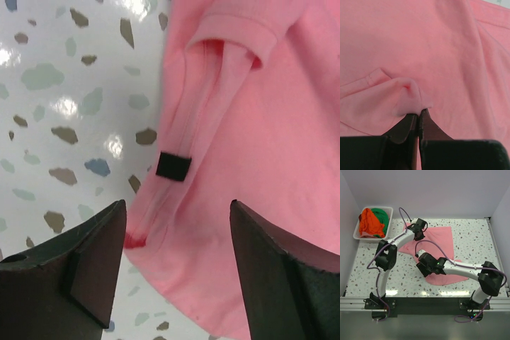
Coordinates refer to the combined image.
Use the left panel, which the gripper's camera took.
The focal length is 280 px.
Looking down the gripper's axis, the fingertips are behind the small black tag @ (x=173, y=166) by 1.5 inches.
